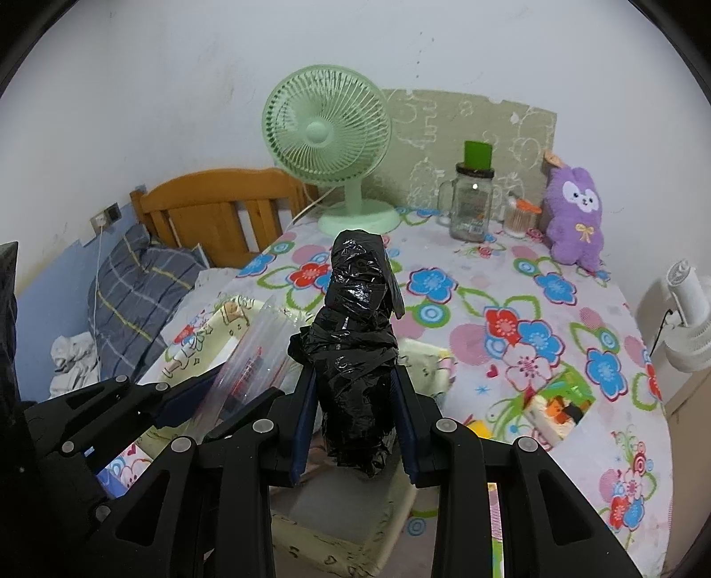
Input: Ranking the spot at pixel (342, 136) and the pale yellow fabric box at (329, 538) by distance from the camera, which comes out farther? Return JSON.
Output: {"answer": "spot at pixel (342, 136)"}
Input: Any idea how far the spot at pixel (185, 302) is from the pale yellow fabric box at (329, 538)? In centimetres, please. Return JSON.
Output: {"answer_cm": 77.6}
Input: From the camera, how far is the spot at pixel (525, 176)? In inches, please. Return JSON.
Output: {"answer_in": 18.2}
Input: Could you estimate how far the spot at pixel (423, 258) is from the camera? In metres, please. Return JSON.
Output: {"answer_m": 0.443}
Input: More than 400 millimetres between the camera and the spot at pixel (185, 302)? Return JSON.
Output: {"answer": true}
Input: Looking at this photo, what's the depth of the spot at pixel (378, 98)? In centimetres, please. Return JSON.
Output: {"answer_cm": 31.6}
